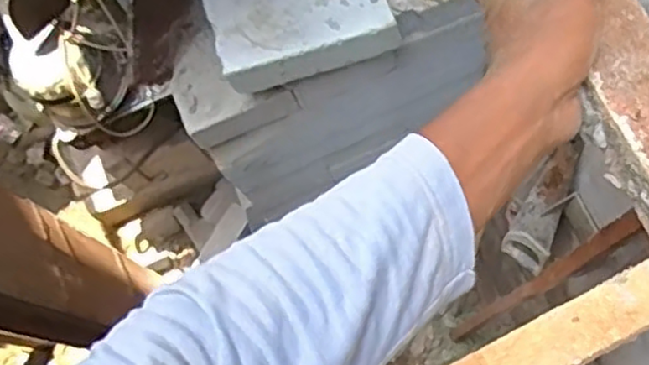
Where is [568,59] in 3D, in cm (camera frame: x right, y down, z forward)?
(13.4, -6.7, 35.6)

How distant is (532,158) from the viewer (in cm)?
36.3

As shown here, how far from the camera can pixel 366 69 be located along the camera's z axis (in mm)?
1302

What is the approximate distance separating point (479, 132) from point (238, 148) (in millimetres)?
1047

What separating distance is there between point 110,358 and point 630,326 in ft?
0.89

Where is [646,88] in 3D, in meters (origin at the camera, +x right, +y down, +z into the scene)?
(0.188, -0.055, 0.372)

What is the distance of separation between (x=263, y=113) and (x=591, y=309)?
1.01m

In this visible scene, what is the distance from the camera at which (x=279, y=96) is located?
50.86 inches

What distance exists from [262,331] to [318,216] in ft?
0.21

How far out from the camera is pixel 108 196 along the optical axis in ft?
8.53

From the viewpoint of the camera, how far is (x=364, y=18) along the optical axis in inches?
43.91

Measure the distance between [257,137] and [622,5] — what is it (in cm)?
100.5

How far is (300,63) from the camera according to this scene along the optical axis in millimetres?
1150

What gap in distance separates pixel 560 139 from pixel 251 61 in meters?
0.81

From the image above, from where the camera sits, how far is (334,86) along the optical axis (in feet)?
4.31

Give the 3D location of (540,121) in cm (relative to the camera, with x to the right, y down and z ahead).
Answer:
(11.9, -3.4, 35.7)

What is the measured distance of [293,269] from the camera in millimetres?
300

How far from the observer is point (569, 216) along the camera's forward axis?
1191 mm
